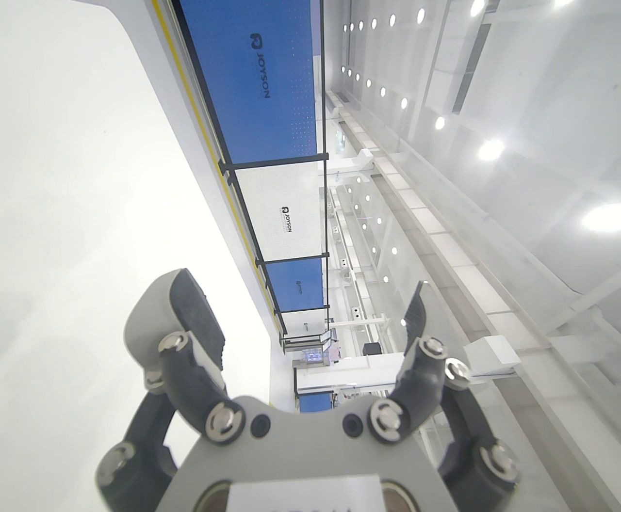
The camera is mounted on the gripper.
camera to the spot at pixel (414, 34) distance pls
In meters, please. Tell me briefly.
Approximately 4.39 m.
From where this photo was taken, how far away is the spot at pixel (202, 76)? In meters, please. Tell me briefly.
I'd say 1.79 m.
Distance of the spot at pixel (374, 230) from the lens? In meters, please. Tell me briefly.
Roughly 6.37 m.
